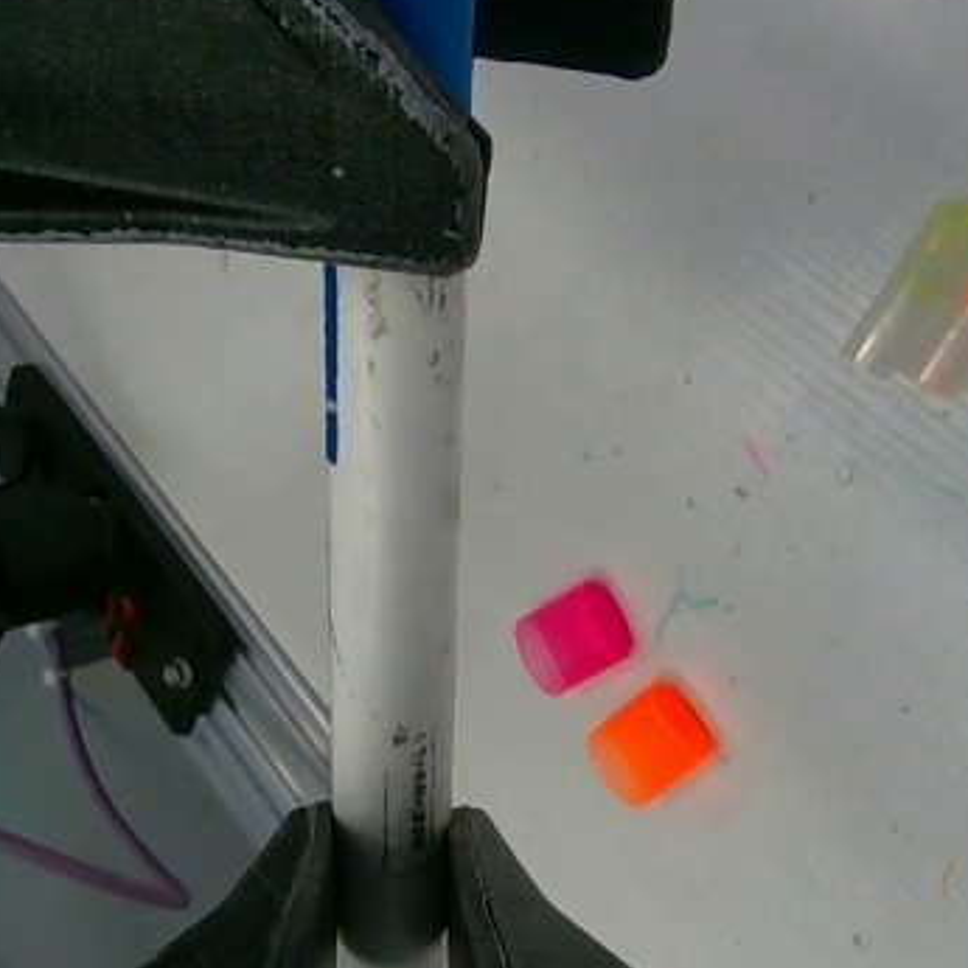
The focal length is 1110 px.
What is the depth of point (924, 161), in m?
0.239
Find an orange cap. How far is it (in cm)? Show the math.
Location: (652, 744)
Edge pixels: (604, 779), (696, 710)
Size in pixels = √((696 - 604)² + (779 - 710)²) = 115 px
Real size ≈ 3.4 cm
Distance from the camera = focal length × real size / size in pixels = 1110 × 3.4 / 115 = 32.8 cm
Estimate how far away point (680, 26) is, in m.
0.273
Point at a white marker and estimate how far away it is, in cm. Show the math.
Location: (397, 394)
Edge pixels: (332, 652), (453, 652)
Size in pixels = 453 - 332 = 121 px
Real size ≈ 1.3 cm
Distance from the camera = focal length × real size / size in pixels = 1110 × 1.3 / 121 = 11.9 cm
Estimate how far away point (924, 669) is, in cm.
26.3
